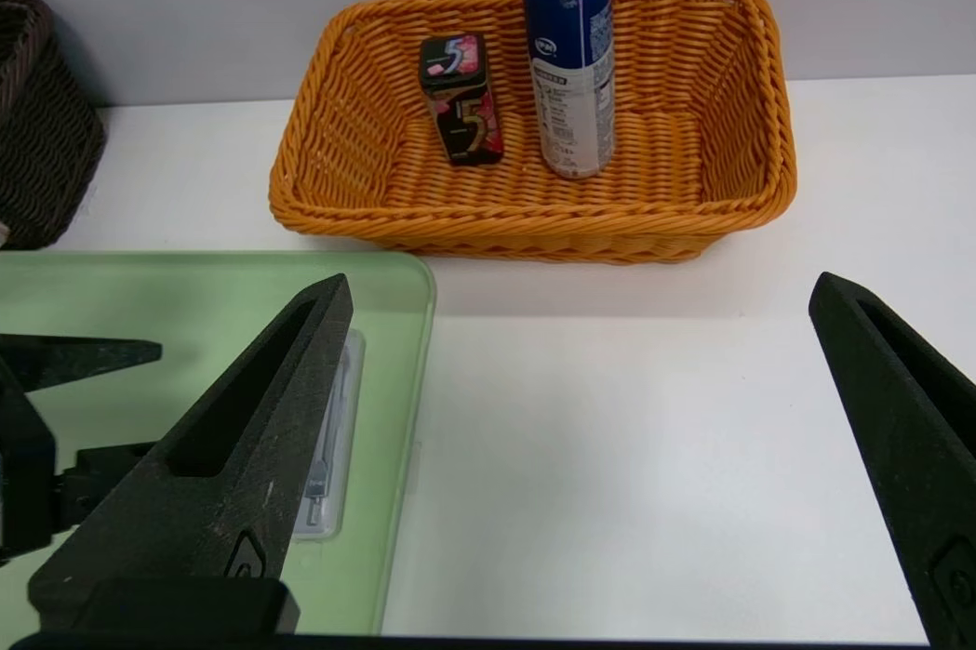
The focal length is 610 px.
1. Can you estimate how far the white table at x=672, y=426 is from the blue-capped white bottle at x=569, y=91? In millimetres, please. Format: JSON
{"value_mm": 201}
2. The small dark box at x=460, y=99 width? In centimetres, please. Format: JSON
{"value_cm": 4.0}
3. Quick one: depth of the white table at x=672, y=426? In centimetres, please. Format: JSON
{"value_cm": 34.3}
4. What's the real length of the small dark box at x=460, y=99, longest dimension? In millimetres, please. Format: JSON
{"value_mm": 87}
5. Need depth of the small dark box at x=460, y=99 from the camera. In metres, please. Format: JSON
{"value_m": 0.382}
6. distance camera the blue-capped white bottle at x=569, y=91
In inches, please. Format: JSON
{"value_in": 13.7}
